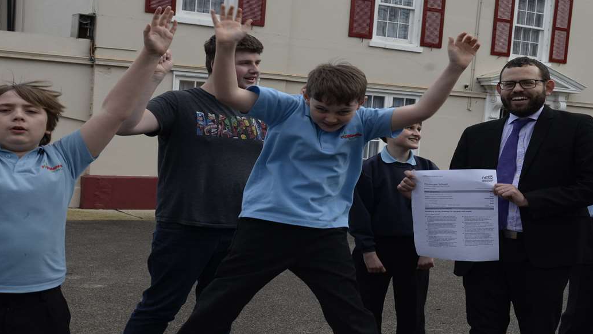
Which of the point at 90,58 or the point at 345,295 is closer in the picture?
the point at 345,295

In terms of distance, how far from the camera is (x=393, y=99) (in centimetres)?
1810

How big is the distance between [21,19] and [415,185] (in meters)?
16.4

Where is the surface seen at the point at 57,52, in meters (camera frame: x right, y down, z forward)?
(-4.15, -1.98, 15.18)

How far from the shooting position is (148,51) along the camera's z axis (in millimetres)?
3215

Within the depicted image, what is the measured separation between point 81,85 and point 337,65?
488 inches

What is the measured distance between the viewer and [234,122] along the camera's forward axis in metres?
4.33

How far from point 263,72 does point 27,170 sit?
43.7 ft

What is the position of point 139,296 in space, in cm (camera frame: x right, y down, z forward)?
(-136, 113, 742)

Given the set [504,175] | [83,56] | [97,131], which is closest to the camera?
[97,131]

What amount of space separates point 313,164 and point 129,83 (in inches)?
34.7

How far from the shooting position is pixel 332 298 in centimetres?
366

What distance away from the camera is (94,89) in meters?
15.4

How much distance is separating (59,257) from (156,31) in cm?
92

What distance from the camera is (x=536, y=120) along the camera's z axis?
405 centimetres

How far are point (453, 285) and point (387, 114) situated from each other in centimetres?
513

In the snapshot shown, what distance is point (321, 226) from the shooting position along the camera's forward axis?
11.9 feet

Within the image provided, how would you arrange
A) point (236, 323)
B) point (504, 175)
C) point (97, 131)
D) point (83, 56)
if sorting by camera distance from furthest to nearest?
point (83, 56) → point (236, 323) → point (504, 175) → point (97, 131)

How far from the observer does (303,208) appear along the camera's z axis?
3627 millimetres

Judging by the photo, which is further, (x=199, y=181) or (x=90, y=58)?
(x=90, y=58)

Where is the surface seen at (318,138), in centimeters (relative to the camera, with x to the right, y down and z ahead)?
(10, -12, 366)

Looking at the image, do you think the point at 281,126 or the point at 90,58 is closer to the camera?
the point at 281,126

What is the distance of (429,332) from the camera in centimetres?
631
